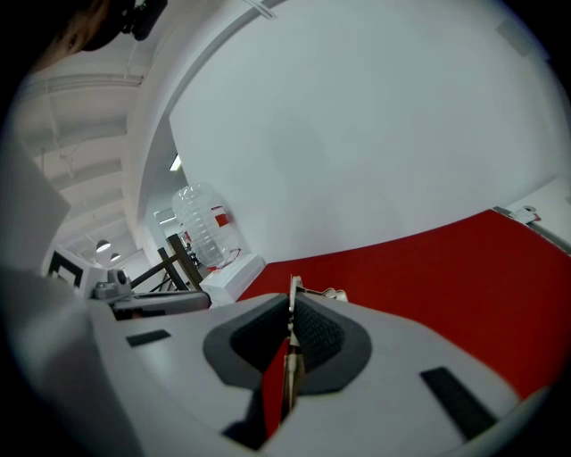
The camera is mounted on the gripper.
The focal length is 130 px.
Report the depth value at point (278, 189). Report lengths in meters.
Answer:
0.591 m
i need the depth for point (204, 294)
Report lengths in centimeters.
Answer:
13.5 cm
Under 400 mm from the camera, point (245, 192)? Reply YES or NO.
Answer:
NO
